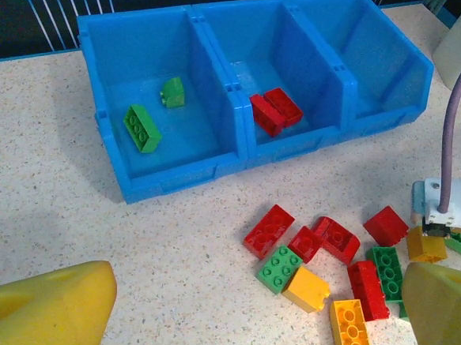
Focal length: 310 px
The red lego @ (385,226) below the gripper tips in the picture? no
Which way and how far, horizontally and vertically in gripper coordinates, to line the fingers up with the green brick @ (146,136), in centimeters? 14.8 cm to the left, then 7.8 cm down
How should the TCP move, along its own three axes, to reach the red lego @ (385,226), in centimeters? 16.3 cm to the right, then 17.3 cm down, then 24.8 cm forward
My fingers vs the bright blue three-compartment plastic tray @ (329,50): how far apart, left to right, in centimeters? 9.9 cm to the right
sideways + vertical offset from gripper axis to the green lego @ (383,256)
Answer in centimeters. 15.7 cm to the right, then 20.0 cm down
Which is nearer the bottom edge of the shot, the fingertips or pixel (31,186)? the fingertips
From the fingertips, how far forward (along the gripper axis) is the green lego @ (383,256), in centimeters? 22.2 cm
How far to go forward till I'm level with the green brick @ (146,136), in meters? 0.311 m
